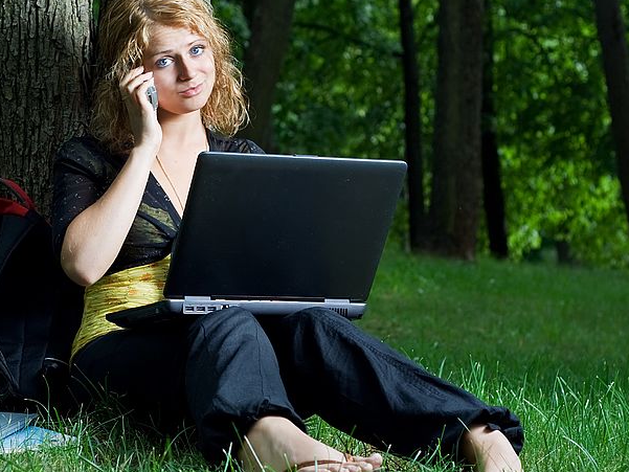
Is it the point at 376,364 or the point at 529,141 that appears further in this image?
the point at 529,141

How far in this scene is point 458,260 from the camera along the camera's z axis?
14.2m

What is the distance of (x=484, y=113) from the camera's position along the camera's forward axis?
20199mm

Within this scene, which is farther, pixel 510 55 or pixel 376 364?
pixel 510 55

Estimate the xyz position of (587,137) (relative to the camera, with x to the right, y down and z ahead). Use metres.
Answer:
(4.73, -1.70, 21.18)

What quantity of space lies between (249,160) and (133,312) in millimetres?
608

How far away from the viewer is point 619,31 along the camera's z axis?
14.4 meters

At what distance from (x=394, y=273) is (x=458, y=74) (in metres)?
3.49

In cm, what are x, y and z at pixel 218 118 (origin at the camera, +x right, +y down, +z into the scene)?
(-35, -42, 434)

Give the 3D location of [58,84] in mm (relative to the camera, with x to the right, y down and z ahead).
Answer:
(-977, -578, 4591)

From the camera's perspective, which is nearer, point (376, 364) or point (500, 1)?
point (376, 364)

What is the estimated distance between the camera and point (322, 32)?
20.6 metres

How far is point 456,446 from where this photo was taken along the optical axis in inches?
130

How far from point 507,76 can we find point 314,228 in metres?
18.5

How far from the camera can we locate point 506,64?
21.4 metres

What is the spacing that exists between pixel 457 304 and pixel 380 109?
1159 cm

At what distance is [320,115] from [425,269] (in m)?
7.40

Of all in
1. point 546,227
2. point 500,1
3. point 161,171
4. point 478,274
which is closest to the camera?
point 161,171

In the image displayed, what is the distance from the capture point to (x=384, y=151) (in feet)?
73.5

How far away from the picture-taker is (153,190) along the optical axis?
12.8ft

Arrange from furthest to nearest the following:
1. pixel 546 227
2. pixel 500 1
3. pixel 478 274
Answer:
pixel 546 227
pixel 500 1
pixel 478 274

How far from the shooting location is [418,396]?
3.34m

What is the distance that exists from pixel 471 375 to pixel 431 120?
1863cm
